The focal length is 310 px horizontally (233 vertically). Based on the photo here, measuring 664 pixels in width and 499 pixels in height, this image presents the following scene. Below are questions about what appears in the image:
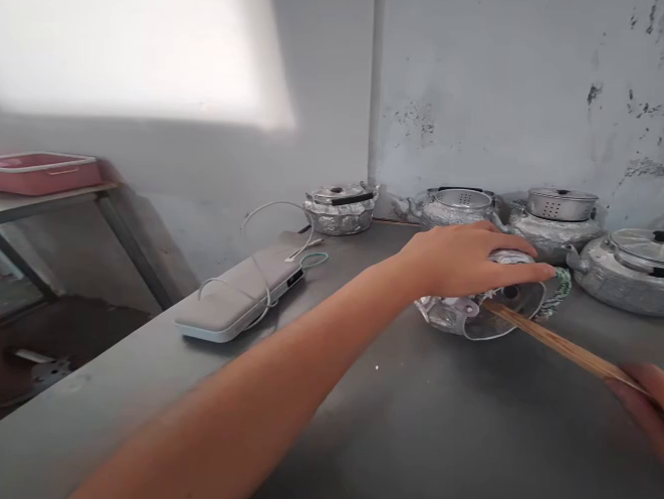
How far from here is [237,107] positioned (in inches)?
28.01

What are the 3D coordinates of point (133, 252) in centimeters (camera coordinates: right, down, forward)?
(-69.9, 0.3, 132.0)

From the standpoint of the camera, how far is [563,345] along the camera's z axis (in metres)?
0.249

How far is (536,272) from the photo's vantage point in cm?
23.2

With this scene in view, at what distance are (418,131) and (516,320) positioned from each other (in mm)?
478

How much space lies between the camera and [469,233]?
10.51 inches

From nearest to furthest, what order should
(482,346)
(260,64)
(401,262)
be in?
(401,262), (482,346), (260,64)

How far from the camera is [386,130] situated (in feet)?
1.926

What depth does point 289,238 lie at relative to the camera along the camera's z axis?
0.636 m

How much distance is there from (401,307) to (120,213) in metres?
1.274

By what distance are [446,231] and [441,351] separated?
18.1 cm

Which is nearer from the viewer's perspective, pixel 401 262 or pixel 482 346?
pixel 401 262

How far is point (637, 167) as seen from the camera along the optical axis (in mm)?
425

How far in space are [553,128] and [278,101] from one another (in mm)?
542

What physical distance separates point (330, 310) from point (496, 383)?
203 mm

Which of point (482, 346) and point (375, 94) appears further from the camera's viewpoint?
point (375, 94)

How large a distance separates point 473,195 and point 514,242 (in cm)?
33.0

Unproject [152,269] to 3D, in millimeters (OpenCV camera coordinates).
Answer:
(-696, 97, 1453)

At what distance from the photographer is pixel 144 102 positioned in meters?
0.836

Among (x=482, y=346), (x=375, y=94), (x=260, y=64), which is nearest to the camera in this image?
(x=482, y=346)

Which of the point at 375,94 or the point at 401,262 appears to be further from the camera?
the point at 375,94

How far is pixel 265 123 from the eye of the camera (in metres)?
0.707

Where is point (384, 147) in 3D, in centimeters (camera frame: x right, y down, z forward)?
(10.9, -28.0, 61.7)
